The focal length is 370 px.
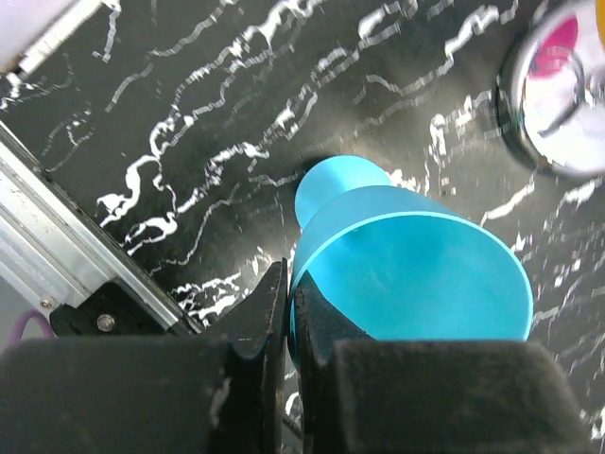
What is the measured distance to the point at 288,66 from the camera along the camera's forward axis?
30.2 cm

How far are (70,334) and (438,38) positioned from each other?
0.406 meters

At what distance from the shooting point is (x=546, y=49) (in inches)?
11.29

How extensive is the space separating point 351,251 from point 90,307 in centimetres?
26.3

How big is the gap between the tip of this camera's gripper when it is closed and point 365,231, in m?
0.067

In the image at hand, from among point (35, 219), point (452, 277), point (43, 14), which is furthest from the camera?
point (35, 219)

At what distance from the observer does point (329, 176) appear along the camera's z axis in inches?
10.97

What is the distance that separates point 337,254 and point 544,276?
0.261 meters

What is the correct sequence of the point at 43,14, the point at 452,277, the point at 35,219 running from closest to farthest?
the point at 452,277 → the point at 43,14 → the point at 35,219

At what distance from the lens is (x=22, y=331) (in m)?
0.334

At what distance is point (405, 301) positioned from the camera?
172mm

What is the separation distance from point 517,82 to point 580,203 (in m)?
0.131

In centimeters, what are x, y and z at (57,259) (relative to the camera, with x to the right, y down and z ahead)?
(-21.1, 2.7, 32.5)

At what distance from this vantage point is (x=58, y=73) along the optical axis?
0.972ft

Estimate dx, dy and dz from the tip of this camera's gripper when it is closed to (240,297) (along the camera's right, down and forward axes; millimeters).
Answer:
(-48, 43, 189)

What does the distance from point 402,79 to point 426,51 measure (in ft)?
0.098

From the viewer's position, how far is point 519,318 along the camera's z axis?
0.422 ft

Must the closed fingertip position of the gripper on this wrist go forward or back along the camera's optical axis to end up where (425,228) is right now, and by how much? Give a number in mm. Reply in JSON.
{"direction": "forward", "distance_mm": 19}

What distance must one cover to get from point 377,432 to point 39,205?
1.215 ft

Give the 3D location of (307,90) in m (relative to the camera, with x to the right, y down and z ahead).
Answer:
(0.010, -0.115, 0.306)

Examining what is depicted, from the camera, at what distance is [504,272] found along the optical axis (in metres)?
0.132

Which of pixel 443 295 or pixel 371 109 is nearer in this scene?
pixel 443 295

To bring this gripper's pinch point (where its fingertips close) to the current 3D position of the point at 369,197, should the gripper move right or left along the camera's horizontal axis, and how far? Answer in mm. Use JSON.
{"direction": "right", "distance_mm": 28}

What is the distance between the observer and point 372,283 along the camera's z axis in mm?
185

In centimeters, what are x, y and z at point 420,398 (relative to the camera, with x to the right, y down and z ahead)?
(1.0, 1.4, 3.0)

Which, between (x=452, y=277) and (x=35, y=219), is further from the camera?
(x=35, y=219)
